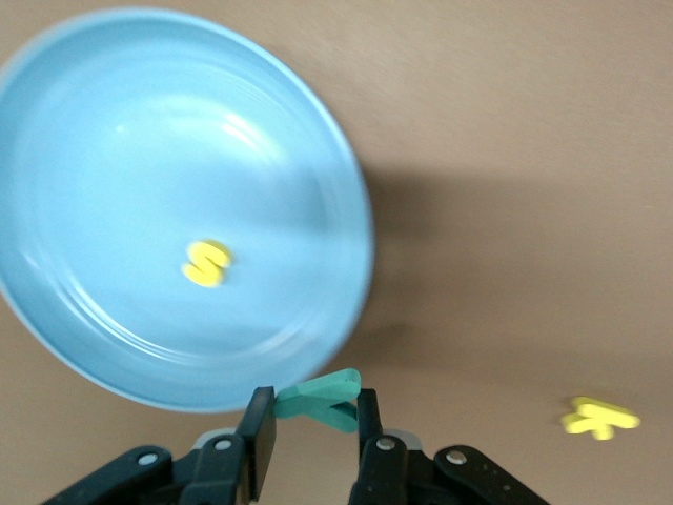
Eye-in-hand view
> What is the depth value of the spot at x=202, y=386? Reply in plain English.
The spot at x=202, y=386 sits about 23.0 cm away.
> How far from the blue plate at x=94, y=126 is the spot at x=384, y=315? Reply in plain English.
It comes to 17.8 cm.
> In terms of depth, which comes first from the camera: the spot at x=384, y=315 or the spot at x=197, y=78? Reply in plain English.
The nearer one is the spot at x=197, y=78.
> What is the distance between the camera and the blue plate at x=94, y=126? Reply in plain English.
It's 20.0 cm away.
> What depth would a depth sensor at the camera report for the spot at x=511, y=103? Reply in plain English.
Close to 19.2 cm.
> is the spot at x=34, y=69 closer than 9 cm to the camera
No.
